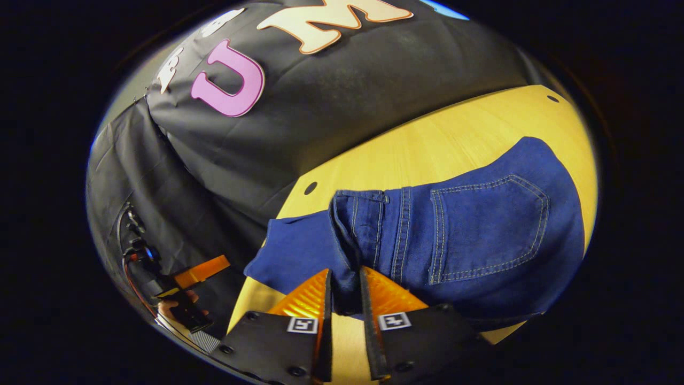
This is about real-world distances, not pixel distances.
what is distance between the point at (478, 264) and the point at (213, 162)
83.7 centimetres
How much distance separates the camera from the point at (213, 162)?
56.6 centimetres
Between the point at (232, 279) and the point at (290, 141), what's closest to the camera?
the point at (290, 141)
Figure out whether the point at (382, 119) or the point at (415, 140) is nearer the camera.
the point at (415, 140)
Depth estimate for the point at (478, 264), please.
9.5 centimetres
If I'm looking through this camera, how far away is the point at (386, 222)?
16.1 centimetres
